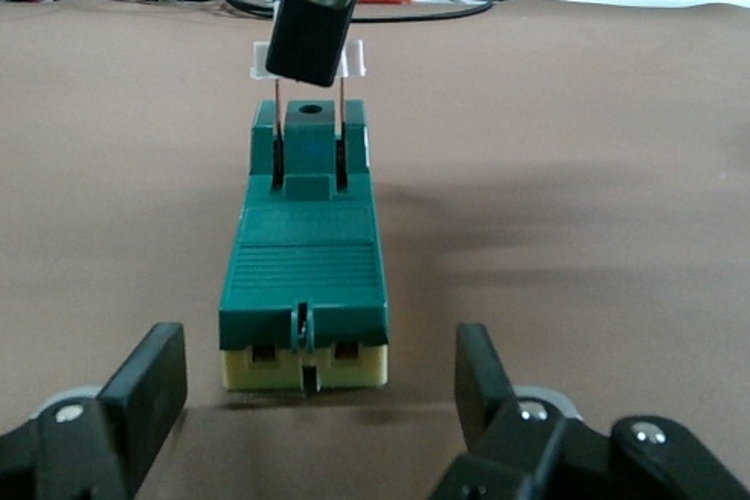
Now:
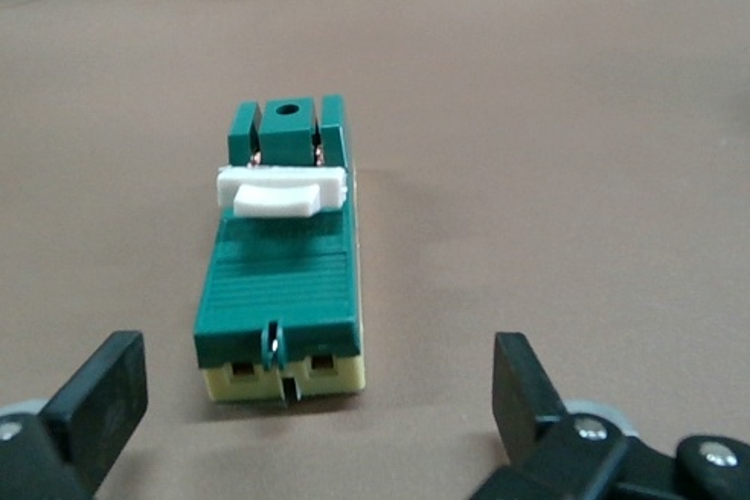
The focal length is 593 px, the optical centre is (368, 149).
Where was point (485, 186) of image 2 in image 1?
[495, 204]
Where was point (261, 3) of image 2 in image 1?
[263, 32]
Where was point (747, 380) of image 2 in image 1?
out of view
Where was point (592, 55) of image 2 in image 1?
[590, 95]
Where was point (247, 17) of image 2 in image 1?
[250, 43]
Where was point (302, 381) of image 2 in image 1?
[324, 371]
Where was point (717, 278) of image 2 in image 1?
[729, 294]
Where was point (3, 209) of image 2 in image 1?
[2, 201]
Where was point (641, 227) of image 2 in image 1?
[651, 247]
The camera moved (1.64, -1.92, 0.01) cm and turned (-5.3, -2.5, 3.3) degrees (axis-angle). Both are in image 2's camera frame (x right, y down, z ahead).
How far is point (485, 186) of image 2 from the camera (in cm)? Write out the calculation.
In image 1: (495, 204)
Lens distortion: small
Without the rotation = (495, 204) rotated by (5.3, 2.5, -3.3) degrees = (523, 141)
Shift in y = 141 - 186 = -45 px
Pixels from centre = 141 - 149 = -8 px
Depth = (focal length · move down - pixels from centre · move ahead) / shift = (593 · (-1.92) - (-8) · 0.01) / (-45) = (-1138.56 - (-0.08)) / (-45) = -1138.48 / (-45) = 25.3 cm
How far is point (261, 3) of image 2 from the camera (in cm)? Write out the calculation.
In image 1: (263, 32)
Lens distortion: small
Without the rotation = (263, 32) rotated by (5.3, 2.5, -3.3) degrees = (279, -19)
Shift in y = -19 - 3 = -22 px
Pixels from centre = -19 - 149 = -168 px
Depth = (focal length · move down - pixels from centre · move ahead) / shift = (593 · (-1.92) - (-168) · 0.01) / (-22) = (-1138.56 - (-1.68)) / (-22) = -1136.88 / (-22) = 51.7 cm
